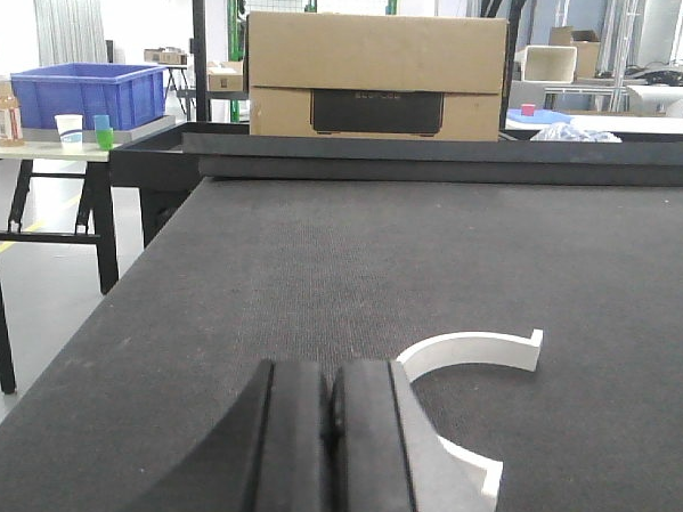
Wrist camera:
Find the bottle. Give the pixel, then the depth in centimeters. 8,113, 137.4 cm
How much distance lies between the point at 356,146 and the white cup near 68,128, point to point (centimeters)? 83.4 cm.
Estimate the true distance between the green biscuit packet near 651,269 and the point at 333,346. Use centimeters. This image doesn't seem to have a green biscuit packet in it.
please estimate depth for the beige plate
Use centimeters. I don't see the beige plate anywhere in the frame.
Please report the distance between the lens and the point at 236,183. Use centimeters. 99.1 cm.
